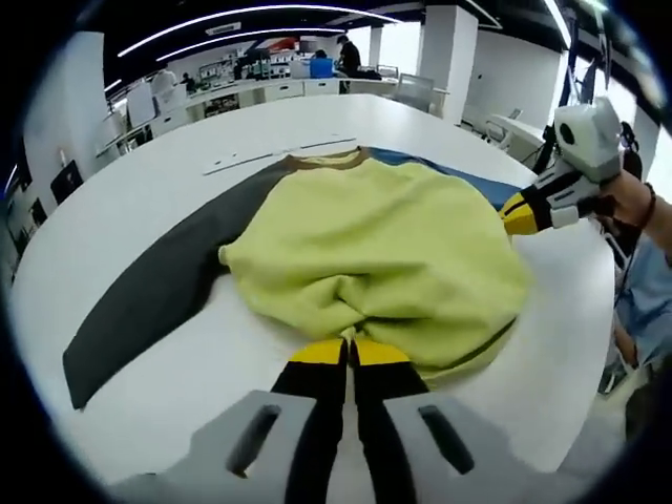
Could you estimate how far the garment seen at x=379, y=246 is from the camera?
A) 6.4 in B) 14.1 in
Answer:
A
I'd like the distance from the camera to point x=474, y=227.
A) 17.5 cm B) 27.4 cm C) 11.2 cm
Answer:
A
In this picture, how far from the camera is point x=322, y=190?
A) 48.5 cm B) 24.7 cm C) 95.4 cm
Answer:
B
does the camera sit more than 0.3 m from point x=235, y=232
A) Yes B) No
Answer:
B
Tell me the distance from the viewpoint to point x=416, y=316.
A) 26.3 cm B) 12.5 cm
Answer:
B
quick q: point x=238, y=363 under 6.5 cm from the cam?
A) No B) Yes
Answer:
A
